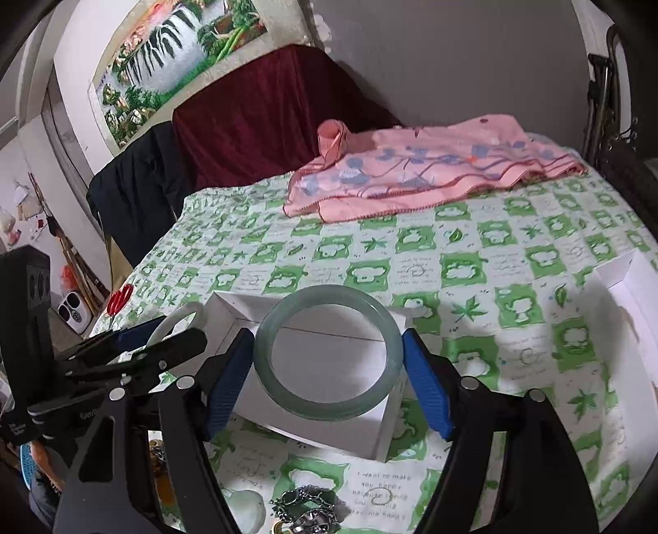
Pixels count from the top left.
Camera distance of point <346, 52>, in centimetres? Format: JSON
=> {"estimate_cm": 47.4}
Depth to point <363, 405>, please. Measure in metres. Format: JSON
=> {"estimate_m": 0.097}
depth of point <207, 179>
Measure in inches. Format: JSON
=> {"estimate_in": 24.5}
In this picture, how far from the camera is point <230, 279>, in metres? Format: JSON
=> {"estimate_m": 0.315}
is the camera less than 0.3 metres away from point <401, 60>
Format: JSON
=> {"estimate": false}
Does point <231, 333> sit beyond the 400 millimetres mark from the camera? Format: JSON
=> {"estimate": false}
